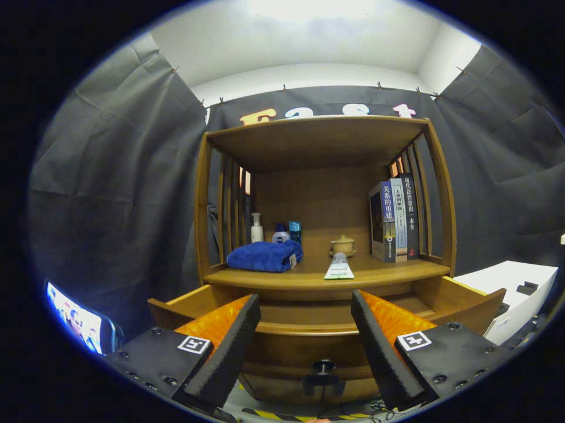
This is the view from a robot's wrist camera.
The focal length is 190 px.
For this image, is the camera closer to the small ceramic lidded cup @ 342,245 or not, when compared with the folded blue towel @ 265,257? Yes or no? No.
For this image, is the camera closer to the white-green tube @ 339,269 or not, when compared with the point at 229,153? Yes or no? Yes.
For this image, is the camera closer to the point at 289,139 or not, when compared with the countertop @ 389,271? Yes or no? No.
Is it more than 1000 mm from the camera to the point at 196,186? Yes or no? No.
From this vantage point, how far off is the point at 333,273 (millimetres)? 372 mm.
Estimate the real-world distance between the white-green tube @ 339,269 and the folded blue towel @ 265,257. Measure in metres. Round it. 0.18 m.
